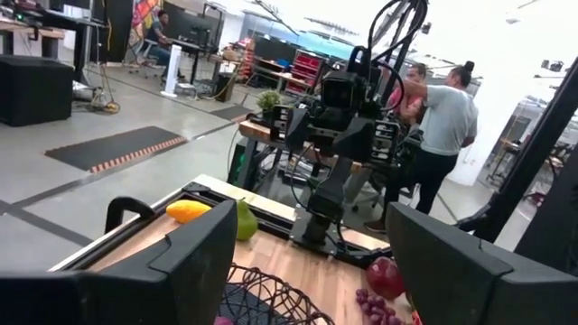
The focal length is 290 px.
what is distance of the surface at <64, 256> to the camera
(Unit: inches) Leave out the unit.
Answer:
62.0
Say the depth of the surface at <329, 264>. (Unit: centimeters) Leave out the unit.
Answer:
70.9
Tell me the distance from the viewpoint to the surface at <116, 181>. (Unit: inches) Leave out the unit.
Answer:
94.4
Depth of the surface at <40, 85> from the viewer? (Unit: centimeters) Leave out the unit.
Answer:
281.3
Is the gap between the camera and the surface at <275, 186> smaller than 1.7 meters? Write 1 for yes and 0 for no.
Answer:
0
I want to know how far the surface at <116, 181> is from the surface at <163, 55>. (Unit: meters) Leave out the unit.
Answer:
4.037
